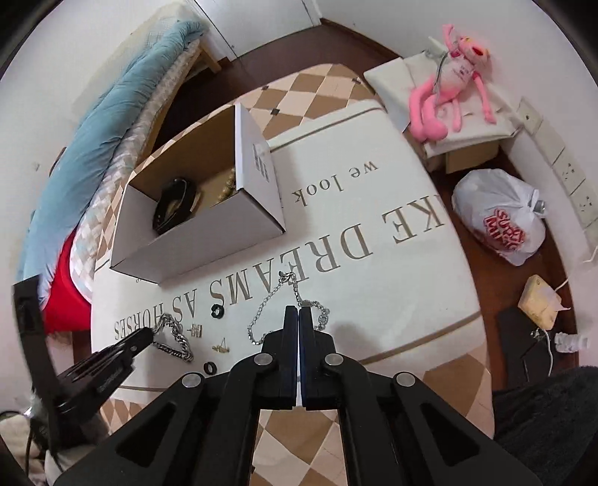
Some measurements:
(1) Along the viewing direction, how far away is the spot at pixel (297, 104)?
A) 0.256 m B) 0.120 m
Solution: A) 0.256 m
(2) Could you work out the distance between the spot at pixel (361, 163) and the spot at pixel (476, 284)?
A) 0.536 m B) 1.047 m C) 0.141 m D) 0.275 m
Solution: A) 0.536 m
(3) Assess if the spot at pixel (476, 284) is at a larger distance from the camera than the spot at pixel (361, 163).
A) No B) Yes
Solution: B) Yes
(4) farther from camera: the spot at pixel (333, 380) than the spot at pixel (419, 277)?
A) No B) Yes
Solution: A) No
